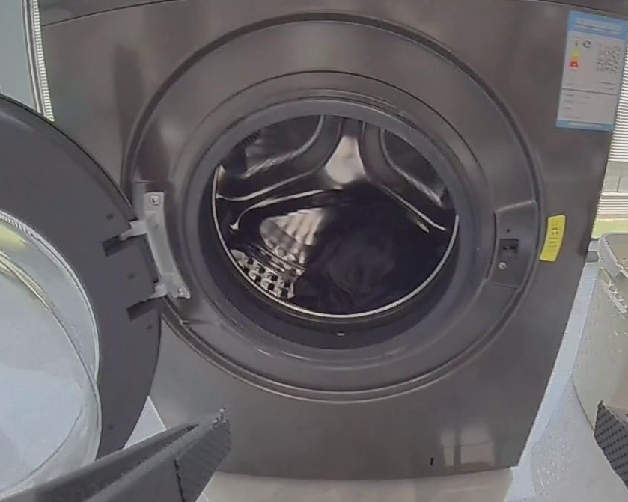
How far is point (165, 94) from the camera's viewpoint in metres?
0.357

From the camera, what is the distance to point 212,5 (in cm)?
30.4

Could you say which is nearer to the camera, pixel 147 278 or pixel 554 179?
pixel 554 179

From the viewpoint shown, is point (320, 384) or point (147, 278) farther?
point (320, 384)

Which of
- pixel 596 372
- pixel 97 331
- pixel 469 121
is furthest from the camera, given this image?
pixel 596 372

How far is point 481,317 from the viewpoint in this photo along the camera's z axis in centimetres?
43.0

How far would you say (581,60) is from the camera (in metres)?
0.271

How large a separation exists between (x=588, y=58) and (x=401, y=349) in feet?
1.267

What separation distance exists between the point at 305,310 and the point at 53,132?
0.374 m

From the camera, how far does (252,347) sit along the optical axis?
0.498m

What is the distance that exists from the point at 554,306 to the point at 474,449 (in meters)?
0.300

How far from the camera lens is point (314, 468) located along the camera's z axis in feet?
2.026

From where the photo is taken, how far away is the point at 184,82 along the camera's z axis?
0.349 m

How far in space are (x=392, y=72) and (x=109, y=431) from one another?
1.593 ft

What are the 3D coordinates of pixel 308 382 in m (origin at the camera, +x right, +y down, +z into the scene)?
(-0.011, 0.177, 0.517)

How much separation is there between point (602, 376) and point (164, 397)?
75.8 centimetres

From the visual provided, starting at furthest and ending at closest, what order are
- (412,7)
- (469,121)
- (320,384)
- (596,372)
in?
(596,372), (320,384), (469,121), (412,7)

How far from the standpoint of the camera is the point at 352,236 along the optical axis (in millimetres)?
574

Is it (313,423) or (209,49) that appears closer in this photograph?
(209,49)

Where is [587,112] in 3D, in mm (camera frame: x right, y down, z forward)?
(254, -132, 293)

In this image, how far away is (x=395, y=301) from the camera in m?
0.528

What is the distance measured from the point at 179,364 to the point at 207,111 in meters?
0.338

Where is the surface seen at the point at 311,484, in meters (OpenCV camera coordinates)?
(-0.019, 0.413, 0.642)
